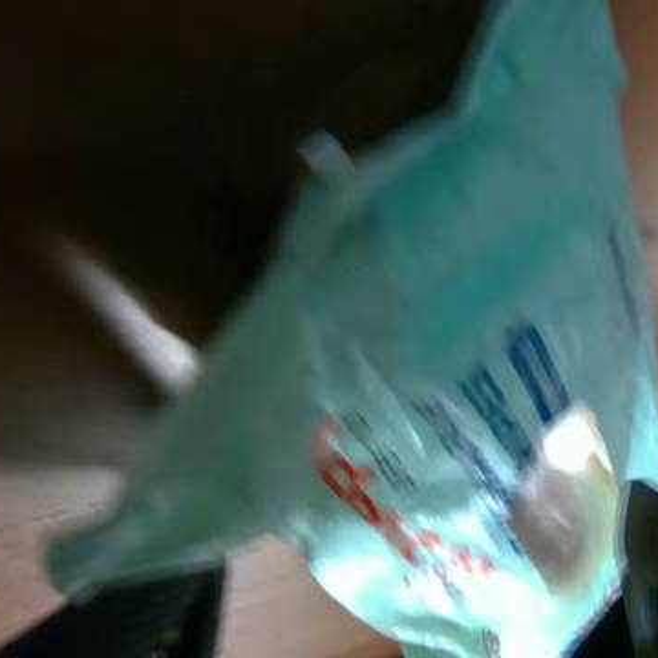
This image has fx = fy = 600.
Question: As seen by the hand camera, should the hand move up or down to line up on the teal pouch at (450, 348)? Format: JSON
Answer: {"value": "up"}

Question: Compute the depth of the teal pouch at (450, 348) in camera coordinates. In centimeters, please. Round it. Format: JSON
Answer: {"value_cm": 6}

